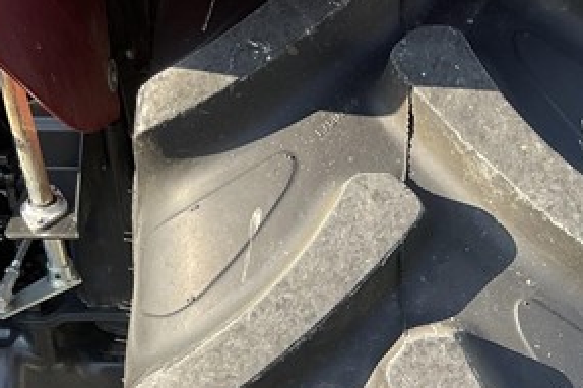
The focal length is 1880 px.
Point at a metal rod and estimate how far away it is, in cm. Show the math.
Pixel: (25, 139)
Endpoints: (1, 68), (43, 204)
Size in pixels = √((43 - 1)² + (204 - 68)²) = 142 px
Physical size ≈ 12.0 cm
Depth = focal length · physical size / size in pixels = 1880 · 12.0 / 142 = 158.9 cm
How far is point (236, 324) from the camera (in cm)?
138.3
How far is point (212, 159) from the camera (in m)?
1.438
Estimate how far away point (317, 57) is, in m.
1.410
